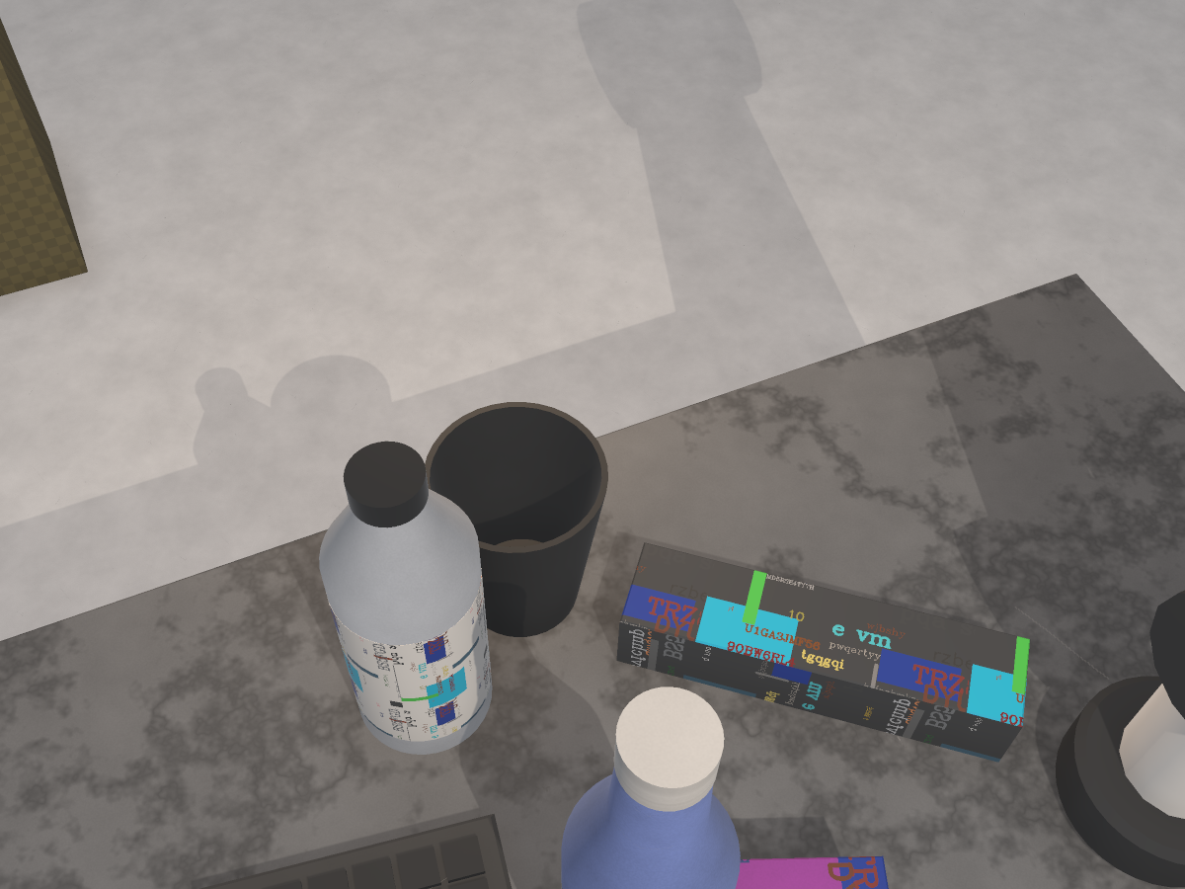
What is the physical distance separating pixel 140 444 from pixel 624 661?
988 millimetres

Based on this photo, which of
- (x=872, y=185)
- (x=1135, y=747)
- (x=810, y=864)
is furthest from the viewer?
(x=872, y=185)

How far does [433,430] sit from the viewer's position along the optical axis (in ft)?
4.833

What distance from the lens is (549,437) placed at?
1.983 feet

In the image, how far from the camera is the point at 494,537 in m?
0.655

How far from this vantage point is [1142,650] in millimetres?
635

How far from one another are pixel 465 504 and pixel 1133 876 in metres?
0.344

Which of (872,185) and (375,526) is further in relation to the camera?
(872,185)

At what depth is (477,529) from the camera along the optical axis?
641mm

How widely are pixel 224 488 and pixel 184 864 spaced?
896 mm

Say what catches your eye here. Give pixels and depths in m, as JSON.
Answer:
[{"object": "box", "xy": [826, 652], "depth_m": 0.586}]

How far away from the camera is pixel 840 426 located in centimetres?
71.5

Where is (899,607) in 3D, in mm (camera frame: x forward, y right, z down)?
(601, 143, 76)

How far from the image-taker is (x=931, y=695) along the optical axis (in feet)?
1.884

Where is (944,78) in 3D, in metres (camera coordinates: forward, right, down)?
(1.878, 0.514, -0.534)

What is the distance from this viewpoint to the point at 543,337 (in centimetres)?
156.1

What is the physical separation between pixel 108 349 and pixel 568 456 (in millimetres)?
1096

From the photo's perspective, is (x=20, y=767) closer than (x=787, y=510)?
Yes
